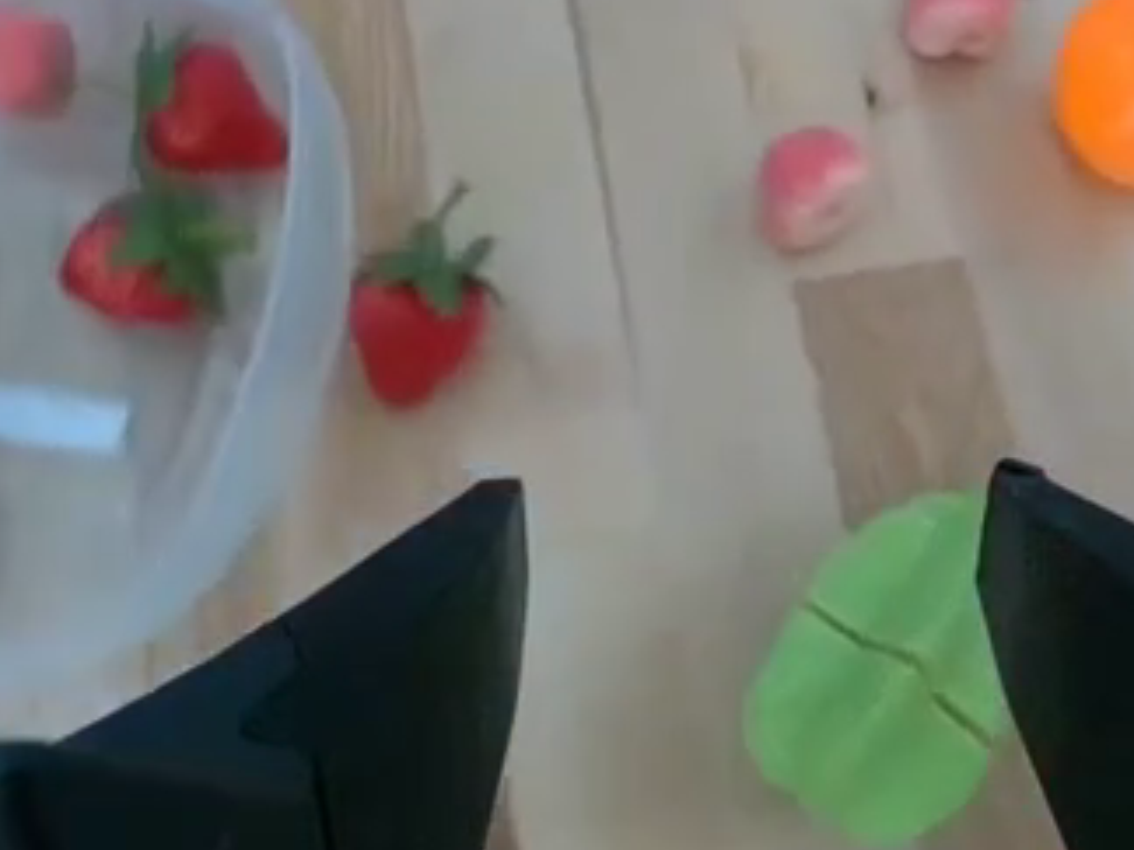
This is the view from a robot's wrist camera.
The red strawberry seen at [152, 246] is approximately 0.034 m in width.
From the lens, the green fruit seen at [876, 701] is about 0.223 m away.
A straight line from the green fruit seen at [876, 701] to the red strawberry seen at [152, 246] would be 0.182 m long.
